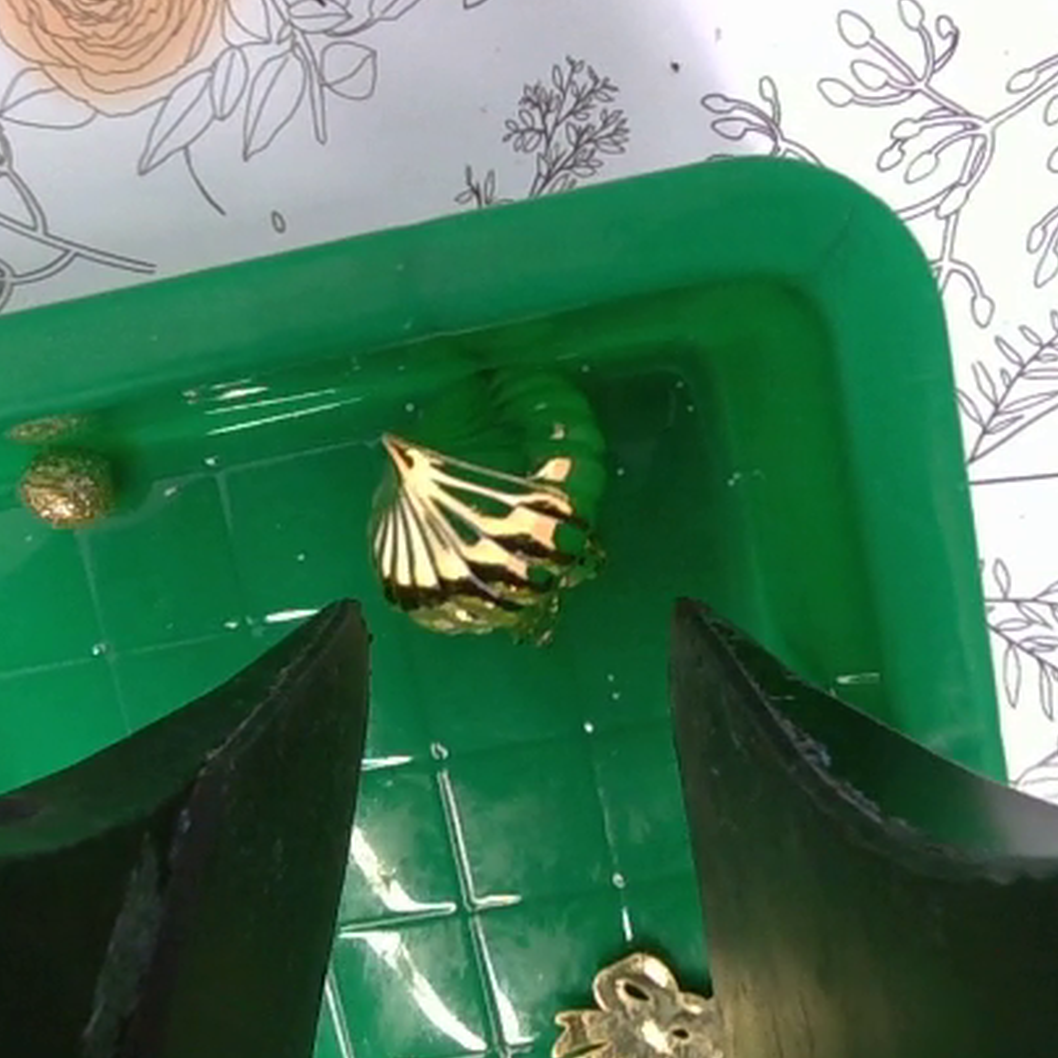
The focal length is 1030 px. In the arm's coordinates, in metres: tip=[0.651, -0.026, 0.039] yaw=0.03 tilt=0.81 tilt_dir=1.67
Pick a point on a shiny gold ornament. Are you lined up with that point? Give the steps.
Shiny gold ornament: pixel (69, 488)
Going straight down, the gripper lands at: (511, 631)
Offset right in the picture ~ -0.071 m
Offset up in the picture ~ 0.021 m
Picture right, in the arm's axes = (cos(yaw), sin(yaw)) = (cos(0.03), sin(0.03)) = (1.000, 0.030)
Picture up, in the arm's axes = (-sin(yaw), cos(yaw)) = (-0.030, 1.000)
Move = offset right * picture right + offset up * picture up = -0.071 * (1.000, 0.030) + 0.021 * (-0.030, 1.000) = (-0.072, 0.019) m
Goal = tip + move = (0.651, -0.026) + (-0.072, 0.019) = (0.579, -0.007) m
Distance to move = sqrt((-0.072)**2 + 0.019**2) = 0.074 m
Lined up (within 0.02 m)? 0.074 >= 0.02, so no
